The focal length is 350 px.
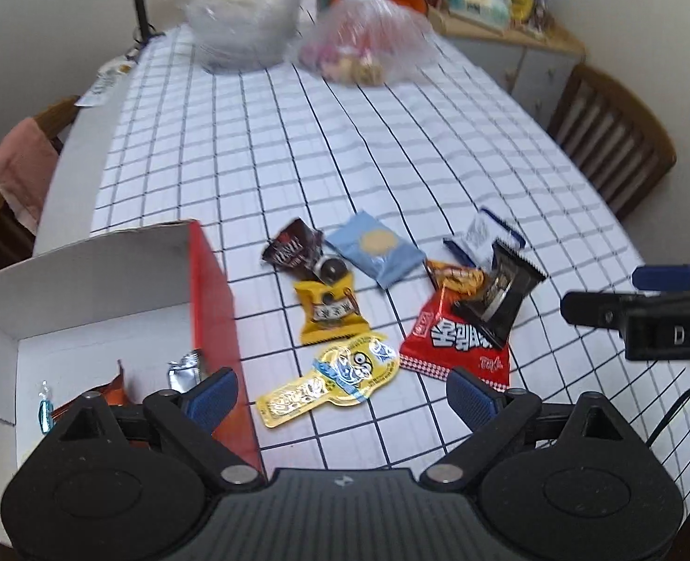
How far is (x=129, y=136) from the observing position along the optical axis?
424 millimetres

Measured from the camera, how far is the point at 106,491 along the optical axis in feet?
0.145

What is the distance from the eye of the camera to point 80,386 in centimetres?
24.7

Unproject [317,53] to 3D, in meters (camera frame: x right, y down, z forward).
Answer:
(-0.043, -0.363, 0.474)

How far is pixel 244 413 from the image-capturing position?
233 millimetres

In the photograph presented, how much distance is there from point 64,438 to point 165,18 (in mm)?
946

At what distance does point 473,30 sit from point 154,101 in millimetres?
745

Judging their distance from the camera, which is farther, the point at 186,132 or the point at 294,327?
the point at 186,132

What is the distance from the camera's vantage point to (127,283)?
0.249 meters

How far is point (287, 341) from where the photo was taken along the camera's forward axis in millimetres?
289

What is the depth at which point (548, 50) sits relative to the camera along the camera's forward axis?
28.26 inches

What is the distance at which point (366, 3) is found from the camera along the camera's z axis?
394 mm

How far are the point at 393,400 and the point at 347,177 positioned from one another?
0.246 m

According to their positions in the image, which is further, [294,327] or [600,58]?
[600,58]

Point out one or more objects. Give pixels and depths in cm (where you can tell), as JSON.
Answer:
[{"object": "red bag", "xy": [454, 345], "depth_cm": 27.0}, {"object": "small blue sweet", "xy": [44, 408]}, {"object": "yellow pouch", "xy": [330, 314], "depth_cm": 28.2}, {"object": "flat yellow packet", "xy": [330, 385], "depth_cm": 26.2}, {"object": "red box", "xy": [208, 298]}, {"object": "black packet", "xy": [498, 289], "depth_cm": 25.8}]

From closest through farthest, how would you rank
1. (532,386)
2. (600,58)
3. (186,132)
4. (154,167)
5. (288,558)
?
(288,558) < (532,386) < (154,167) < (186,132) < (600,58)

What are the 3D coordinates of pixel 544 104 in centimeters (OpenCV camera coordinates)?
(64.9, -57.6, 89.7)

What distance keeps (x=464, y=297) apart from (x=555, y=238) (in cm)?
18.2
